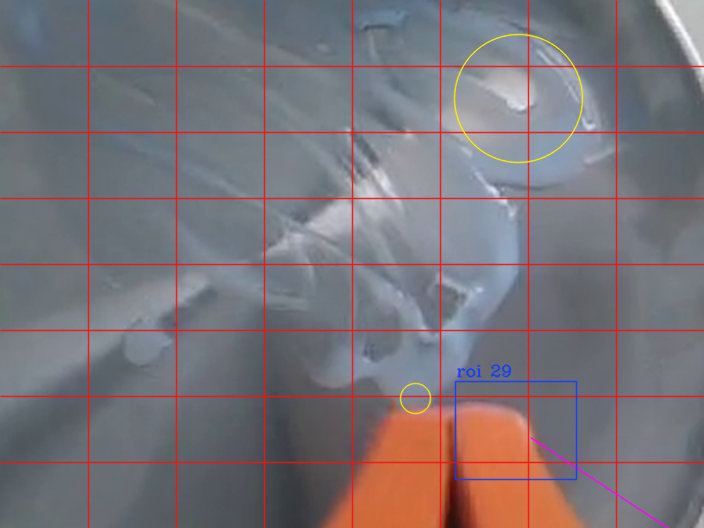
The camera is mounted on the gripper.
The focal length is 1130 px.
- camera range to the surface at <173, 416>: 298 millimeters.
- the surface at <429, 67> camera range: 305 millimeters.
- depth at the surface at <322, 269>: 301 millimeters.
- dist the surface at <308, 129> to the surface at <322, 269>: 38 millimeters.
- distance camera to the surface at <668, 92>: 303 millimeters.
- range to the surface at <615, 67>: 305 millimeters.
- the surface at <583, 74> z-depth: 305 millimeters.
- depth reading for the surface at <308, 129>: 304 millimeters.
